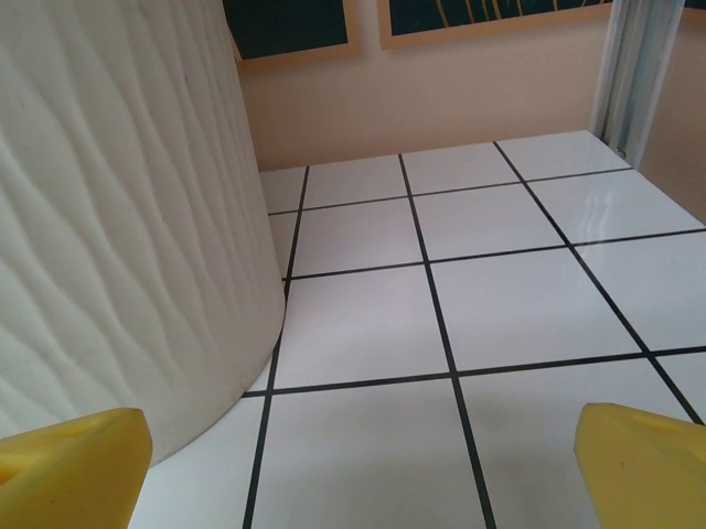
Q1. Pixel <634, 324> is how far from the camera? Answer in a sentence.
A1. The camera sees pixel <634, 324> at a depth of 24.0 cm.

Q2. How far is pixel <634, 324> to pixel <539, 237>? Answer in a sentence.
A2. Measured point to point, pixel <634, 324> and pixel <539, 237> are 9.5 cm apart.

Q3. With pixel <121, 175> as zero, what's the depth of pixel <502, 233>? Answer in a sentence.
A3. The offset in depth of pixel <502, 233> relative to pixel <121, 175> is 17.3 cm.

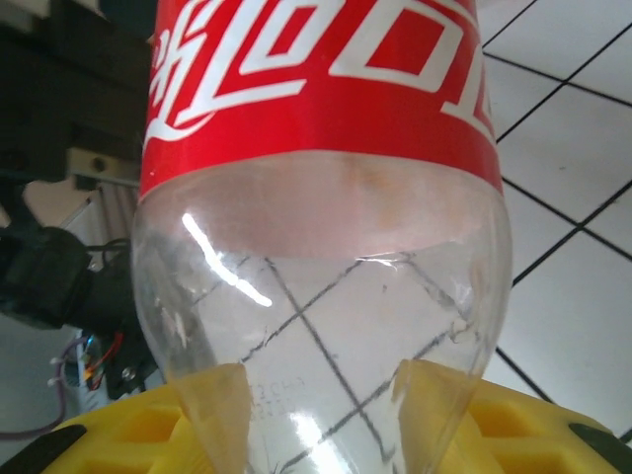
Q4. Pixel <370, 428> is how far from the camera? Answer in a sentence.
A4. The camera sees pixel <370, 428> at a depth of 6.3 cm.

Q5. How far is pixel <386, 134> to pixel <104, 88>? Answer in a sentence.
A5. Measured point to point, pixel <386, 134> and pixel <104, 88> are 13.6 cm apart.

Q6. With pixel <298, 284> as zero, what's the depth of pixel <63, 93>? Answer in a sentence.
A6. The offset in depth of pixel <63, 93> relative to pixel <298, 284> is 7.2 cm.

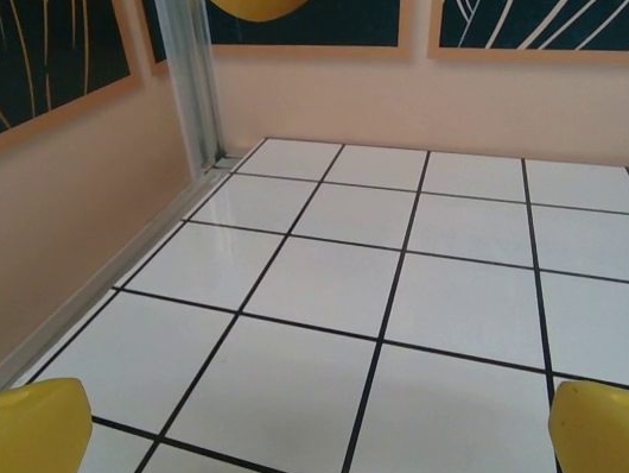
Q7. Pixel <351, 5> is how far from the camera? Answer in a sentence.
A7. The camera sees pixel <351, 5> at a depth of 47.8 cm.

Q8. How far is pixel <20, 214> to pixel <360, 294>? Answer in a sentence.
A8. Measured point to point, pixel <20, 214> and pixel <360, 294> are 26.4 cm apart.

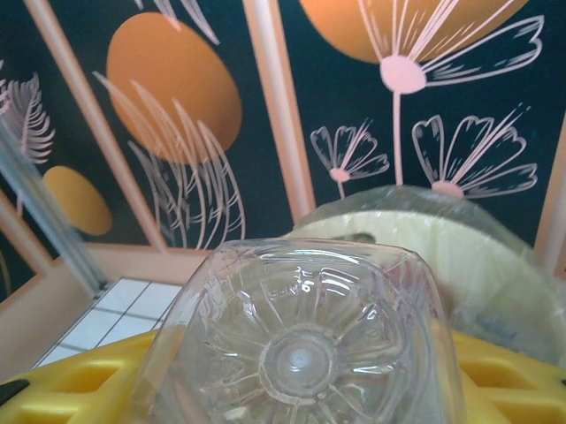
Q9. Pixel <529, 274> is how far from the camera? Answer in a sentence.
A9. The camera sees pixel <529, 274> at a depth of 27.5 cm.

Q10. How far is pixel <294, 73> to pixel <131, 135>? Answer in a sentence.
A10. Measured point to point, pixel <294, 73> and pixel <131, 135> are 31.8 cm apart.

